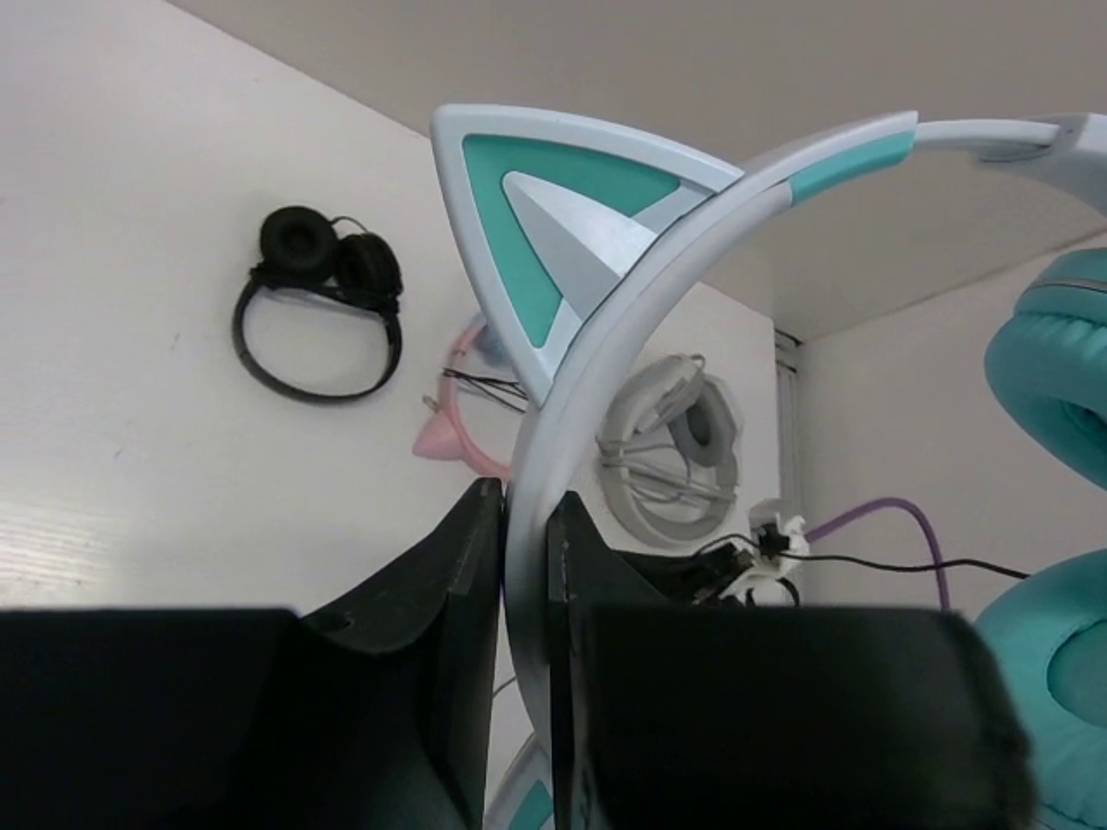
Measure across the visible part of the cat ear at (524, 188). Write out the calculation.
Real size ≈ 3.9 cm
Opposite edges: (437, 112), (624, 276)
Apparent size = √((624 − 437)² + (276 − 112)²) = 249 px
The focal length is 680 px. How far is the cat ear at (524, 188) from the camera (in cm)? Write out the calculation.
Distance from the camera = focal length × real size / apparent size = 680 × 3.9 / 249 = 10.7 cm
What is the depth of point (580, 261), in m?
0.109
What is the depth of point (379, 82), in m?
0.693
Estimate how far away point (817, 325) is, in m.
1.091
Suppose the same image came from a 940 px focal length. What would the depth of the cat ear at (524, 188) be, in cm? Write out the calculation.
Distance from the camera = focal length × real size / apparent size = 940 × 3.9 / 249 = 14.7 cm
